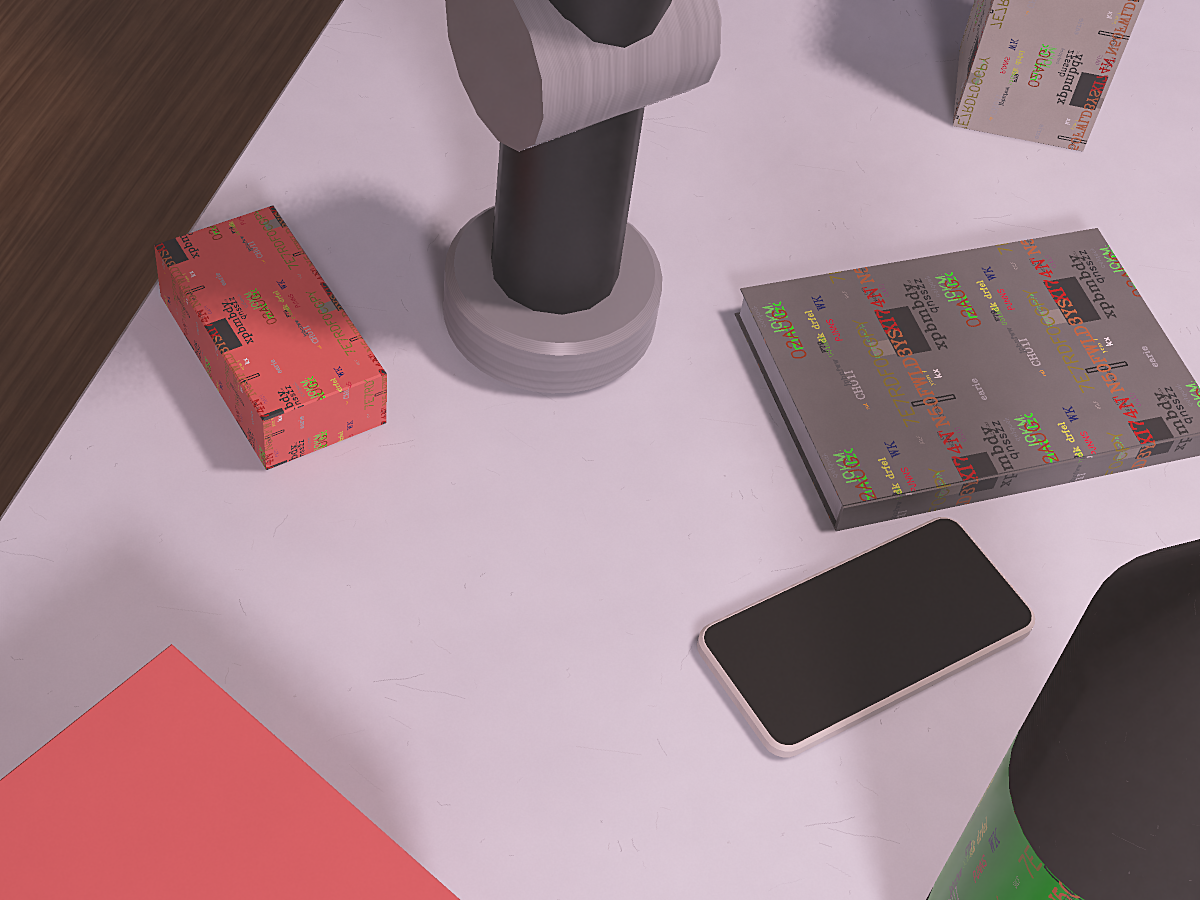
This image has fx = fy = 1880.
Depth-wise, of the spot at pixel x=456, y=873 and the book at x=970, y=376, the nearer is the spot at pixel x=456, y=873.
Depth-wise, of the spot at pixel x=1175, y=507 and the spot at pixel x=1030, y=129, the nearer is the spot at pixel x=1175, y=507.
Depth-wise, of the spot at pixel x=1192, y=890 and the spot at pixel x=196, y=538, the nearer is the spot at pixel x=1192, y=890.
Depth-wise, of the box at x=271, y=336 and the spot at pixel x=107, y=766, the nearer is the spot at pixel x=107, y=766.
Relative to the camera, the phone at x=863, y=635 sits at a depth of 0.801 m.
